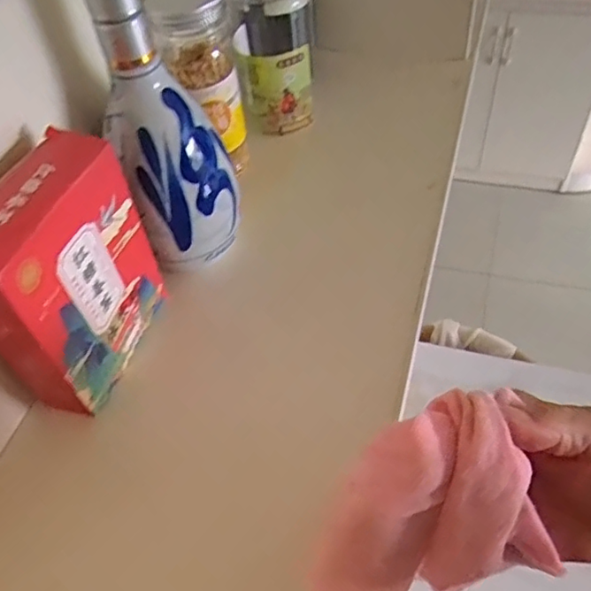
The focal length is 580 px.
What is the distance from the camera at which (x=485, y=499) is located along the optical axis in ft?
0.74

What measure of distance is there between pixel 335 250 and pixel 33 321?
686 mm

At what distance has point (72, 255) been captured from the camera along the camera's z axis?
0.33 m

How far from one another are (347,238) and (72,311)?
64.1 centimetres

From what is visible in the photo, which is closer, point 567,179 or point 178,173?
point 178,173

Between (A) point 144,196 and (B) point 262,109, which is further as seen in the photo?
(B) point 262,109

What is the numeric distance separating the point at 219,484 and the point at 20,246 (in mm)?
281

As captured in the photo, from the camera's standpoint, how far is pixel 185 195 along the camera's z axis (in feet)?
1.28

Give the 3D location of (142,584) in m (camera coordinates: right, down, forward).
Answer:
(-0.110, 0.209, 0.410)

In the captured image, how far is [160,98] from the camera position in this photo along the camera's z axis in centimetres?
36.4

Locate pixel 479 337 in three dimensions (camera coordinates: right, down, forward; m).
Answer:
(0.389, 0.089, 1.211)

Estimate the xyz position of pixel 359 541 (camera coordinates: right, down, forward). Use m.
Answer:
(0.027, 0.103, 0.238)

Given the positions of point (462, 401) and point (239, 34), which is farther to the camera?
point (239, 34)

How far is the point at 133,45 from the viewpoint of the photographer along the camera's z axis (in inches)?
13.56

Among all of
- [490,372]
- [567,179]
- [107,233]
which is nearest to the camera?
[107,233]

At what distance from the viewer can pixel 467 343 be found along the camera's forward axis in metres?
1.23

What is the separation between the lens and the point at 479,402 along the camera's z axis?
23.1 centimetres

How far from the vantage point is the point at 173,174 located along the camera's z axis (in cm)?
37.9

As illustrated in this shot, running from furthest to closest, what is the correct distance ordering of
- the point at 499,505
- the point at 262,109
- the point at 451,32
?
the point at 451,32 → the point at 262,109 → the point at 499,505

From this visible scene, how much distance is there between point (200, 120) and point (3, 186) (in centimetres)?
13.5

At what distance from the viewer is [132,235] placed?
37.6cm

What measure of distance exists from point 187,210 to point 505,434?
0.26 m

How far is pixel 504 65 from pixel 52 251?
2.02m
